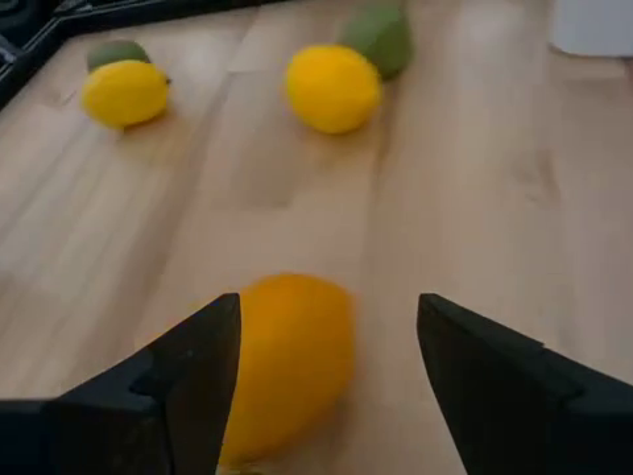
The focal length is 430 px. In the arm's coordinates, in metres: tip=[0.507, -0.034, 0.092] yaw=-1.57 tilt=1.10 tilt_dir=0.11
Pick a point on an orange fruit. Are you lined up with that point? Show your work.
Orange fruit: pixel (284, 355)
Going straight down, the gripper lands at: (366, 427)
Offset right in the image ~ -0.022 m
Offset up in the image ~ 0.009 m
Image right, in the arm's axes = (cos(yaw), sin(yaw)) = (cos(-1.57), sin(-1.57)) = (0.001, -1.000)
Image up, in the arm's axes = (-sin(yaw), cos(yaw)) = (1.000, 0.001)
Move = offset right * image right + offset up * image up = -0.022 * (0.001, -1.000) + 0.009 * (1.000, 0.001) = (0.009, 0.022) m
Target = tip + move = (0.507, -0.034) + (0.009, 0.022) = (0.516, -0.012) m
Distance to move = sqrt(0.009**2 + 0.022**2) = 0.024 m
Lined up (within 0.02 m)? 0.024 >= 0.02, so no
